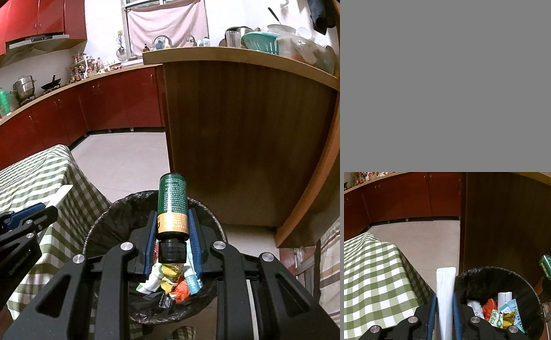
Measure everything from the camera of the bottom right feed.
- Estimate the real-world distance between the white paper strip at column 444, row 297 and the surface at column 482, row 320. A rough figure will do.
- about 5 centimetres
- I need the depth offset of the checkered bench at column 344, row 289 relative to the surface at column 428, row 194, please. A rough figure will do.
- about -127 centimetres
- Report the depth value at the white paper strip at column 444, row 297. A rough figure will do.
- about 11 centimetres
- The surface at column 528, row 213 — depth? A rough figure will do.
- about 41 centimetres
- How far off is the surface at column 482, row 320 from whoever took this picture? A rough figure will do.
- about 7 centimetres
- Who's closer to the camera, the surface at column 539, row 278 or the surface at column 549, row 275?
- the surface at column 549, row 275
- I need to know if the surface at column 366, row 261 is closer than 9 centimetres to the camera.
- no
